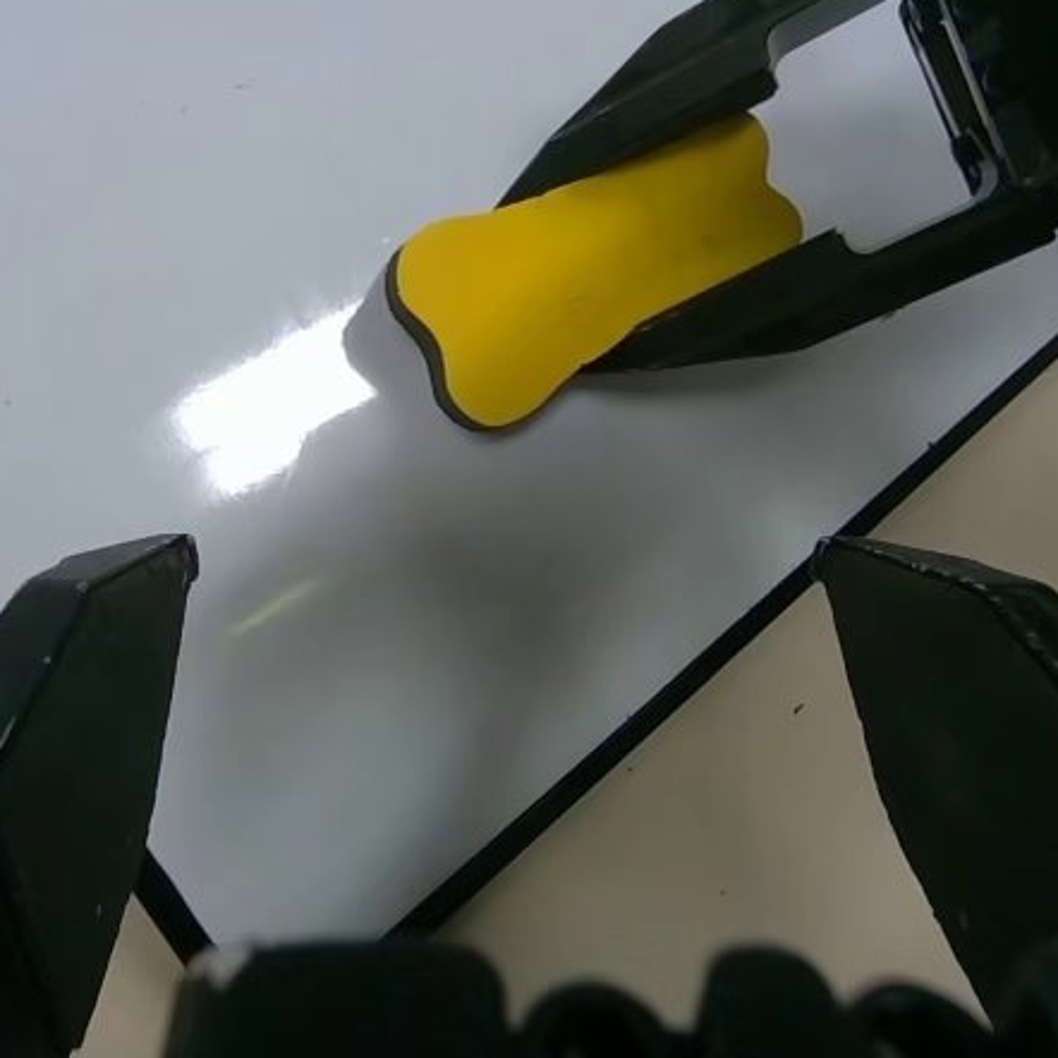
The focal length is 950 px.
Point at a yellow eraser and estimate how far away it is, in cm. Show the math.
Location: (515, 293)
Opposite edges: (421, 349), (764, 178)
Span in the image = √((764 - 421)² + (349 - 178)²) = 383 px
True span ≈ 6.3 cm
Depth = focal length × true span / span in the image = 950 × 6.3 / 383 = 15.6 cm
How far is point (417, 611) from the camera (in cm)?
14.9
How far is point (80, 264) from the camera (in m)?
0.140
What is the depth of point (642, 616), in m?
0.162
